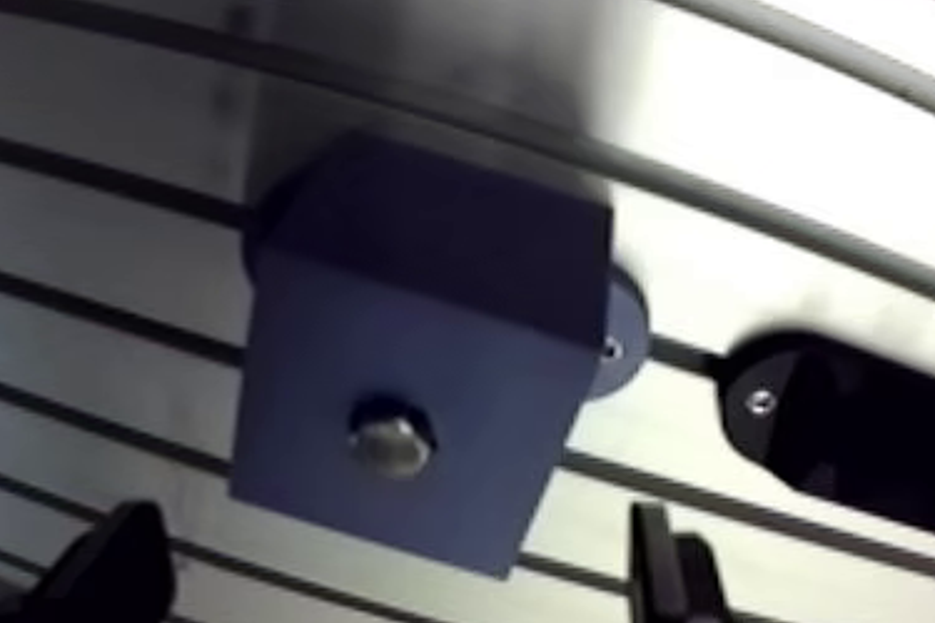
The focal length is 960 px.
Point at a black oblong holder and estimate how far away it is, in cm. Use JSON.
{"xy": [896, 444], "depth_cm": 25.8}
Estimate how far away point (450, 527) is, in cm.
22.9
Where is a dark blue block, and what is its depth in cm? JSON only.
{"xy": [430, 260], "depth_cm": 20.3}
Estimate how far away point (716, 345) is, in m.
0.274
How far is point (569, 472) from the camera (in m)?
0.310
